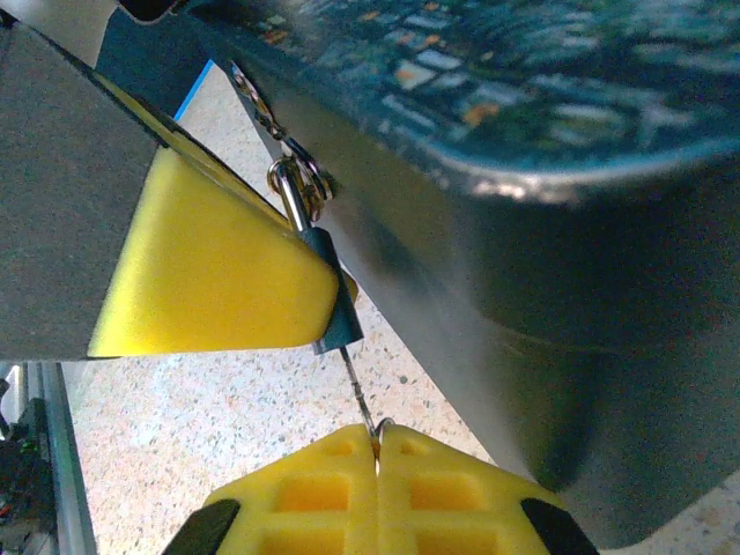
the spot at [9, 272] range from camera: 6.1 centimeters.
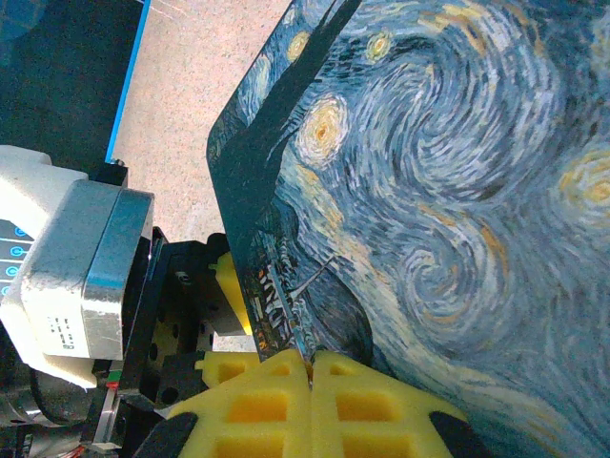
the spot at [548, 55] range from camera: 6.8 centimeters.
